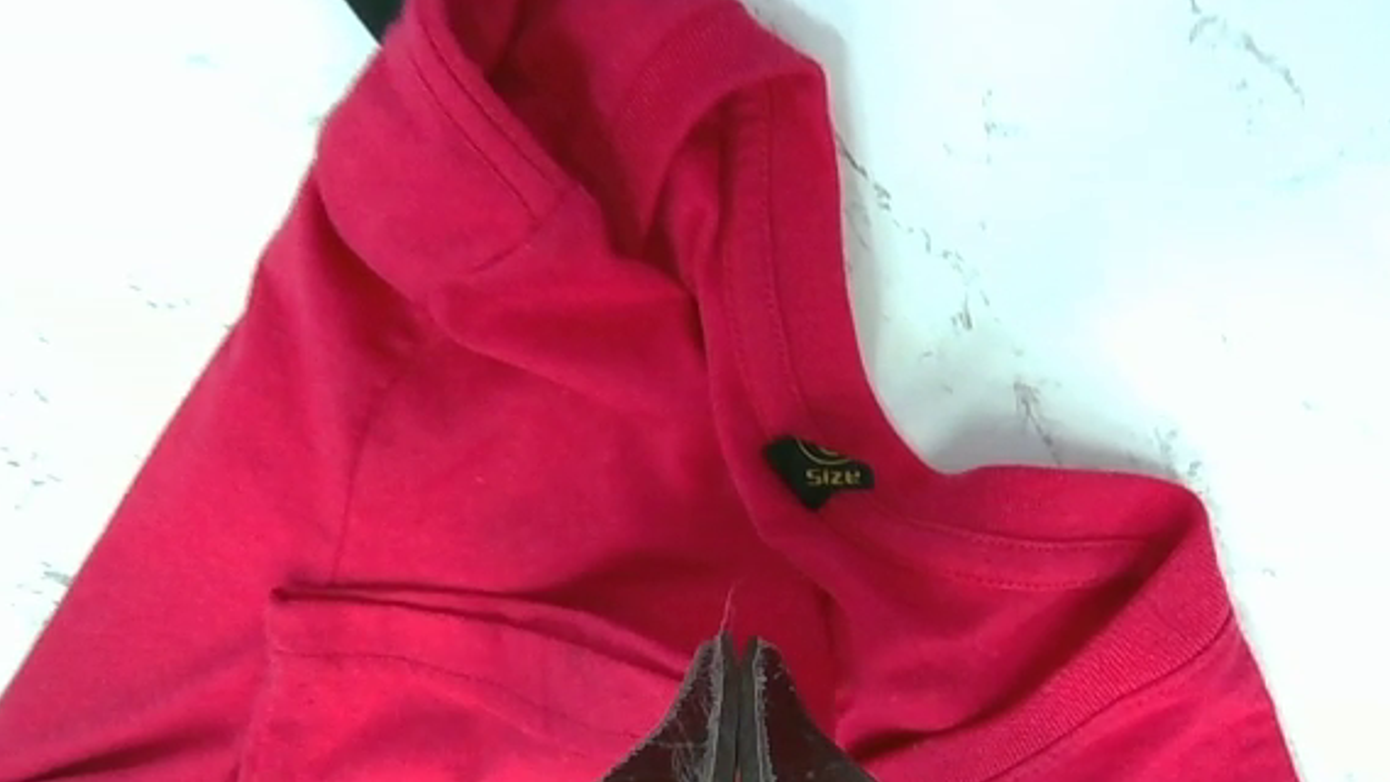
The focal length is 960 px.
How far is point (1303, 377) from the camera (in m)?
0.175
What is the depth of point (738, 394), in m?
0.193
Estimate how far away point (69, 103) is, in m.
0.230
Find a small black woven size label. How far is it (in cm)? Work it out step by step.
Position in the image: (819, 472)
Edges: (804, 507), (826, 450)
Span in the image = √((826 − 804)² + (507 − 450)²) = 61 px
True span ≈ 1.3 cm
Distance from the camera = focal length × true span / span in the image = 960 × 1.3 / 61 = 20.5 cm
